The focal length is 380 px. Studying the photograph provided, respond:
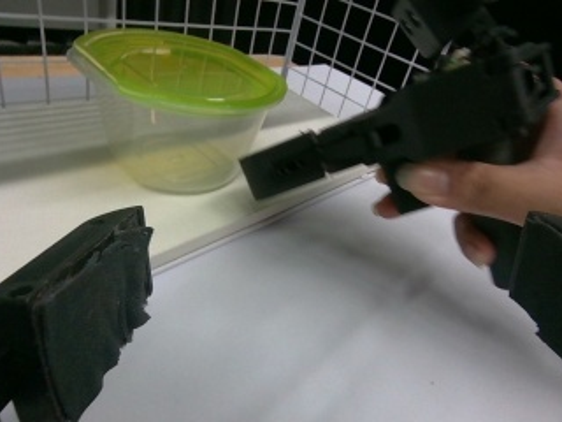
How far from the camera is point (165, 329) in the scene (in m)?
0.164

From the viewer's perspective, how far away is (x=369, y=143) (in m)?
0.158

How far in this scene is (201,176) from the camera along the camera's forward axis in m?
0.212

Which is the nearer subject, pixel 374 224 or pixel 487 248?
pixel 487 248

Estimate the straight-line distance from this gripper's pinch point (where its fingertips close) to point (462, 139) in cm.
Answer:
7.3

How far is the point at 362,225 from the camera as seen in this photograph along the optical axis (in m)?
0.265

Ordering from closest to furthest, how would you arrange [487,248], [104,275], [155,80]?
[104,275], [487,248], [155,80]

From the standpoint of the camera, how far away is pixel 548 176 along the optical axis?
5.70 inches

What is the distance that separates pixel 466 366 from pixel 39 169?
0.242 meters

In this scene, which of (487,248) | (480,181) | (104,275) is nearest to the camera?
(104,275)

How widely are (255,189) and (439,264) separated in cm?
14.2

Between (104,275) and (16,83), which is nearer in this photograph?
(104,275)

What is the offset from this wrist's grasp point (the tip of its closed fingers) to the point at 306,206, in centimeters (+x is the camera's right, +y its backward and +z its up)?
(0.4, -15.1, 1.1)

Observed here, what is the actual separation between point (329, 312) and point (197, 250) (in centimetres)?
7.5

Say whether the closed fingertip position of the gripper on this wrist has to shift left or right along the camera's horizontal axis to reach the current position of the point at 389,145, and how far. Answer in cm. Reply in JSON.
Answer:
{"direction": "right", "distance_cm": 3.0}

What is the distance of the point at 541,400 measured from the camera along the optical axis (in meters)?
0.183

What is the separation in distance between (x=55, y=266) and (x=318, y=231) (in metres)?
0.194

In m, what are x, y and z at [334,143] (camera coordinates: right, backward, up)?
(0.024, -0.169, 0.030)

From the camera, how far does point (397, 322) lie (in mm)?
200

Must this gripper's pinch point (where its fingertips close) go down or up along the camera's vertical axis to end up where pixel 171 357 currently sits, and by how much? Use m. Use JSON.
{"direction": "down", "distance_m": 0.051}

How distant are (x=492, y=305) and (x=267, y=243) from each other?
0.145 metres

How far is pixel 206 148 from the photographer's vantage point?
0.198m

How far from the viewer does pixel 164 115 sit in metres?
0.176

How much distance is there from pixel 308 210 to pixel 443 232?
10.8 centimetres

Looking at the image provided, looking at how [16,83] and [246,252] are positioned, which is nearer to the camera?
[246,252]

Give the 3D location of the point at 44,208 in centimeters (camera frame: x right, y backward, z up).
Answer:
(-11.1, -18.3, 0.1)

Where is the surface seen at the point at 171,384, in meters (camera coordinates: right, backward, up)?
(-0.042, -0.146, -0.066)
